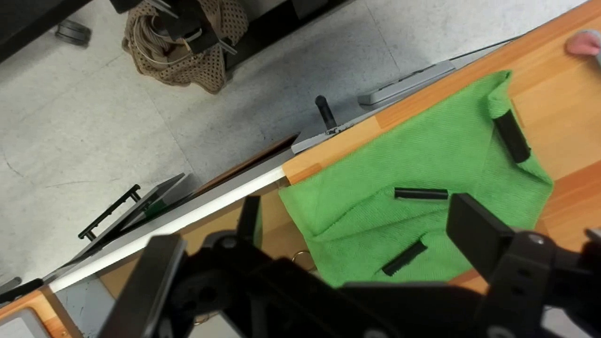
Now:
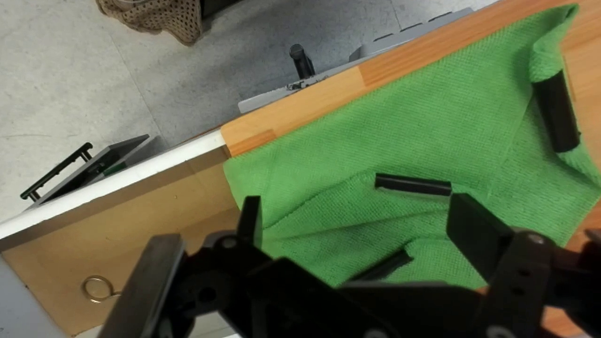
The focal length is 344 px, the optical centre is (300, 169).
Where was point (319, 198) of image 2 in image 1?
[356, 209]
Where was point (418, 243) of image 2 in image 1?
[430, 235]
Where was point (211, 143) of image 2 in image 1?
[273, 177]
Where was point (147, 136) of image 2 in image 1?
[183, 174]
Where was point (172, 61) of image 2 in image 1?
[200, 107]
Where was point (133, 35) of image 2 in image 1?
[166, 89]
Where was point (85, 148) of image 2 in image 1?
[134, 189]
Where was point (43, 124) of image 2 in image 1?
[89, 172]
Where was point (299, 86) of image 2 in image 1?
[334, 131]
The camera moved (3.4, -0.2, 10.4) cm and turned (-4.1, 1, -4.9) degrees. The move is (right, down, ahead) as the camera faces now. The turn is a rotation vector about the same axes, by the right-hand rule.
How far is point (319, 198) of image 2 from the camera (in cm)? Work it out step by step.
Match in image 1: (356, 209)
Lens distortion: small
Without the rotation = (356, 209) rotated by (4.1, -1, 4.9) degrees = (347, 189)
Shift in x = 347 − 319 = 28 px
Pixels from centre = 347 − 300 = 47 px
Depth = (focal length × move right − pixels from centre × move ahead) / shift = (344 × 3.4 − 47 × 10.4) / 28 = (1169.6 − 488.8) / 28 = 680.8 / 28 = 24.3 cm
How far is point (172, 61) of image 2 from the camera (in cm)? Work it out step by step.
Match in image 1: (200, 107)
Lens distortion: small
Without the rotation = (200, 107) rotated by (4.1, -1, 4.9) degrees = (199, 72)
Shift in x = 199 − 172 = 27 px
Pixels from centre = 199 − 300 = -101 px
Depth = (focal length × move right − pixels from centre × move ahead) / shift = (344 × 3.4 − (-101) × 10.4) / 27 = (1169.6 − (-1050.4)) / 27 = 2220 / 27 = 82.2 cm
